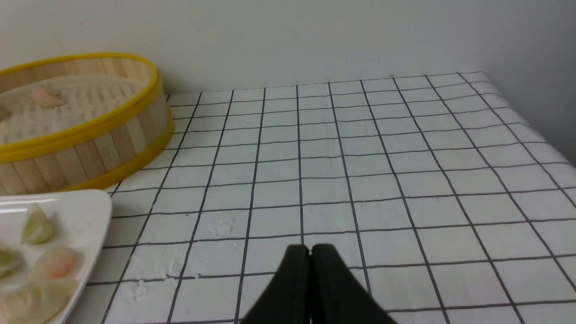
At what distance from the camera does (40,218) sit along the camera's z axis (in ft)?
1.19

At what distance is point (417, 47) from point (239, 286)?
44.4 centimetres

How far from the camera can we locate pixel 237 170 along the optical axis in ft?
1.44

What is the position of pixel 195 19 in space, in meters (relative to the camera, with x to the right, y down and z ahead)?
(-0.138, -0.206, 0.562)

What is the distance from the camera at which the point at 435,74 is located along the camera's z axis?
0.61 m

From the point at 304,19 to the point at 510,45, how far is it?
30.0 centimetres

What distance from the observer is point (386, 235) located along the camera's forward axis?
0.34 meters

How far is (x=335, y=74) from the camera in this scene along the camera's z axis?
61.4cm

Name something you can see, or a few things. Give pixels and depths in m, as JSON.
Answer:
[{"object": "plate", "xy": [86, 210], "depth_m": 0.371}, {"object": "basket", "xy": [90, 148], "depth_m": 0.398}]

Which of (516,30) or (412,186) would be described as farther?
(516,30)

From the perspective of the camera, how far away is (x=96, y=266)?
1.102ft

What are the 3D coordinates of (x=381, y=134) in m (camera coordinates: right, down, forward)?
(0.100, -0.041, 0.479)

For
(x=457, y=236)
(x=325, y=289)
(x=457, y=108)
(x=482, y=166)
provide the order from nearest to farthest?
(x=325, y=289) < (x=457, y=236) < (x=482, y=166) < (x=457, y=108)

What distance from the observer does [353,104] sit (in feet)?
1.81

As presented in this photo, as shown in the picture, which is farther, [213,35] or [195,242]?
[213,35]

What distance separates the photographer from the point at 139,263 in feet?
1.10

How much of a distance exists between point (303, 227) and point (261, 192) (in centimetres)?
6.7

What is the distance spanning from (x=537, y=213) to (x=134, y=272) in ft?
1.11
